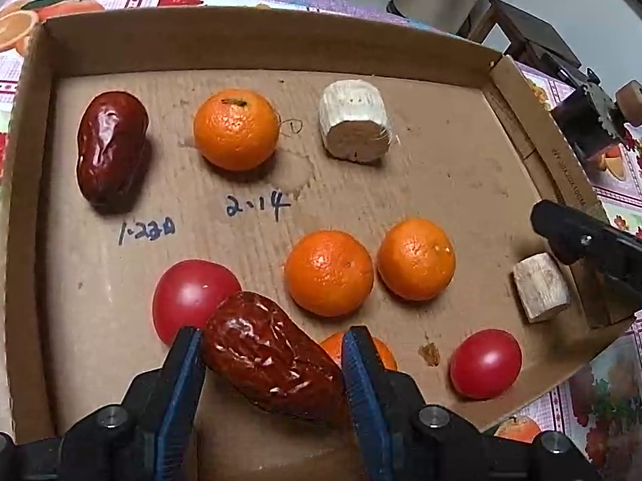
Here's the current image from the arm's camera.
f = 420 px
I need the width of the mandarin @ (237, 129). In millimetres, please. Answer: About 36 mm
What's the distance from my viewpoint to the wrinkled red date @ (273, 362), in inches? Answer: About 4.1 in
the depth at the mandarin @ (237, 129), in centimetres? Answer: About 16.2 cm
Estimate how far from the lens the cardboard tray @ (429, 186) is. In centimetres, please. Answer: About 21.1 cm
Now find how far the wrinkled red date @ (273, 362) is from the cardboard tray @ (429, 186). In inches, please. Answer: About 5.8 in
